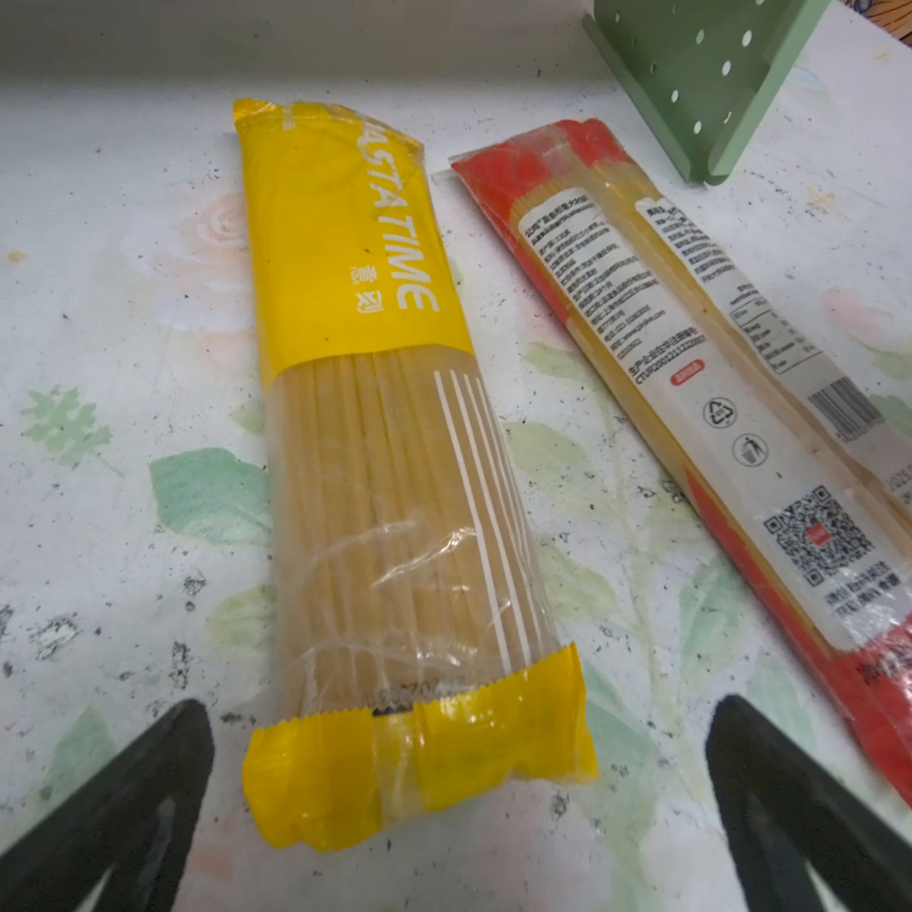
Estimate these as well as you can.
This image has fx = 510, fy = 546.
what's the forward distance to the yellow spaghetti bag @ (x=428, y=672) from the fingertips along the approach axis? 1.1 inches
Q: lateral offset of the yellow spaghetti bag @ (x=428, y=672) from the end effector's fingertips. 0.3 inches left
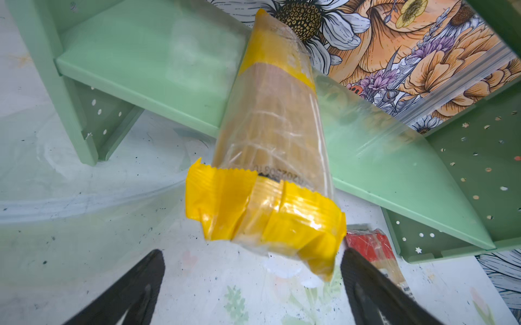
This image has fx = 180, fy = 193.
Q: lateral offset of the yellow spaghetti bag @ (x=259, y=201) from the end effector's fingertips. 0.1 inches right
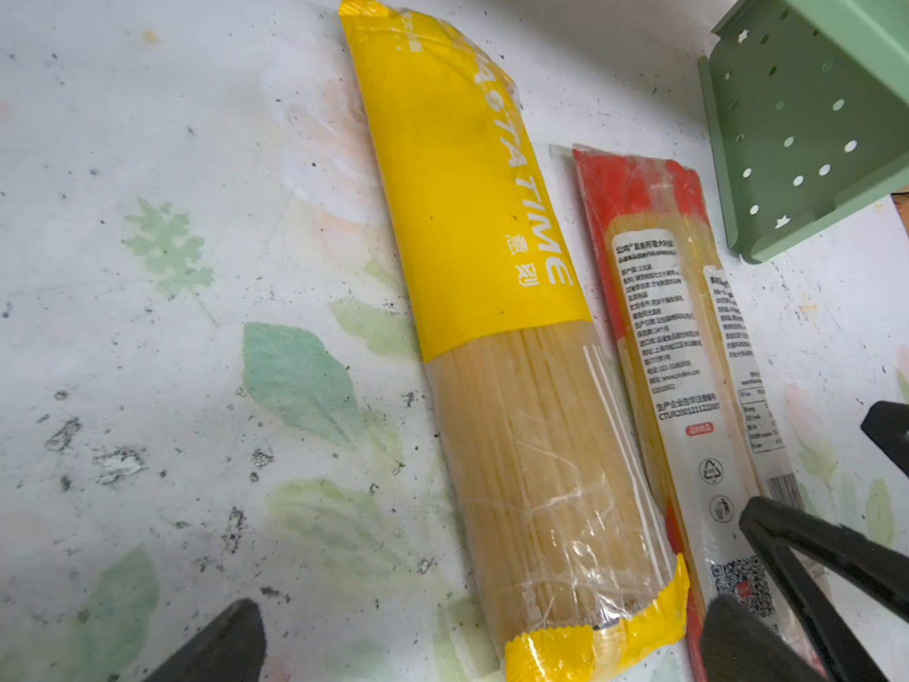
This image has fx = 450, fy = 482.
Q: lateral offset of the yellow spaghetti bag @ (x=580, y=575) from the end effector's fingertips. 1.3 inches right
